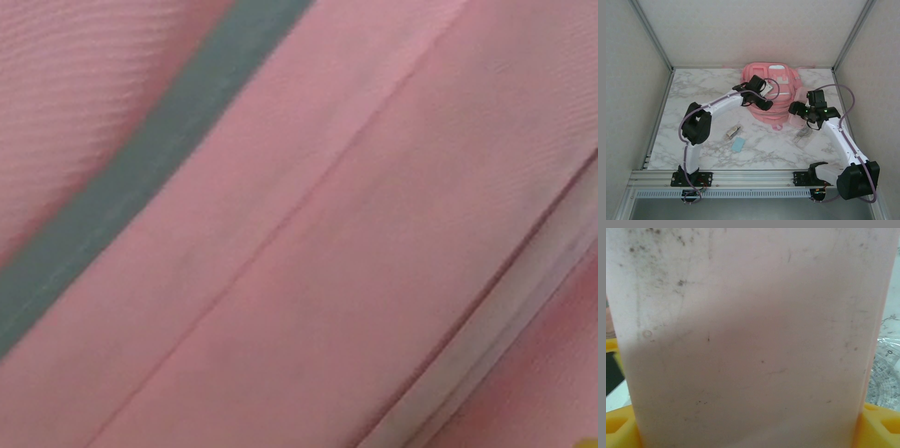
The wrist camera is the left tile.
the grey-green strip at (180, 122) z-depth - 10.6cm
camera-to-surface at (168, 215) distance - 10.6cm
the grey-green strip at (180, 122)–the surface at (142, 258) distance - 2.1cm
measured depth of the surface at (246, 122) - 10.9cm
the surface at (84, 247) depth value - 10.4cm
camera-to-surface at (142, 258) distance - 10.5cm
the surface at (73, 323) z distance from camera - 10.3cm
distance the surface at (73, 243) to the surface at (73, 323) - 1.2cm
